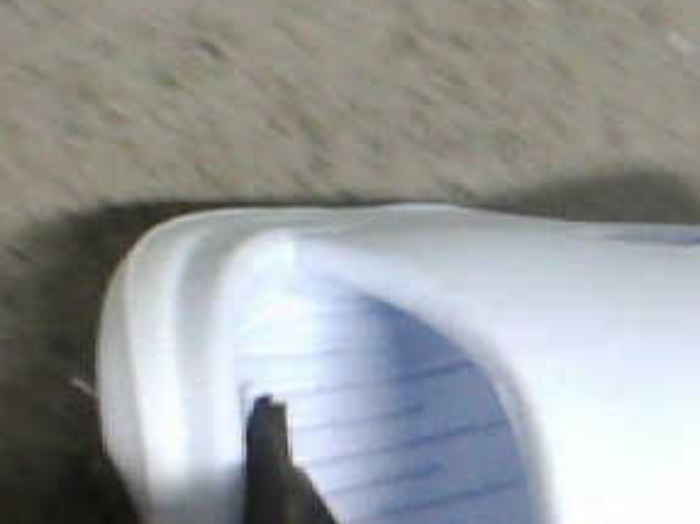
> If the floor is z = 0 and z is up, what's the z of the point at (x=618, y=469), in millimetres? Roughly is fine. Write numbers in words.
forty millimetres
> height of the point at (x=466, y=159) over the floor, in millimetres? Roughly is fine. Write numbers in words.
zero millimetres
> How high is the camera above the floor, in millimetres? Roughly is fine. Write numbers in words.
one hundred twenty-seven millimetres
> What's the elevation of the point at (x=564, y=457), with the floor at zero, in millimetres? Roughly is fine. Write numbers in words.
thirty-seven millimetres
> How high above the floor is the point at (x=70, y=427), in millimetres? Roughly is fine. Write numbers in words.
zero millimetres
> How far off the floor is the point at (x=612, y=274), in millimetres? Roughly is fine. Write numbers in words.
thirty-three millimetres
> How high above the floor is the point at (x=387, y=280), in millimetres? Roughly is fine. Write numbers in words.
nineteen millimetres
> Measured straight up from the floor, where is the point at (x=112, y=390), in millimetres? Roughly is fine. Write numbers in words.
sixteen millimetres
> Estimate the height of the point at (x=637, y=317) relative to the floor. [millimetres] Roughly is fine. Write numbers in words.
thirty-six millimetres
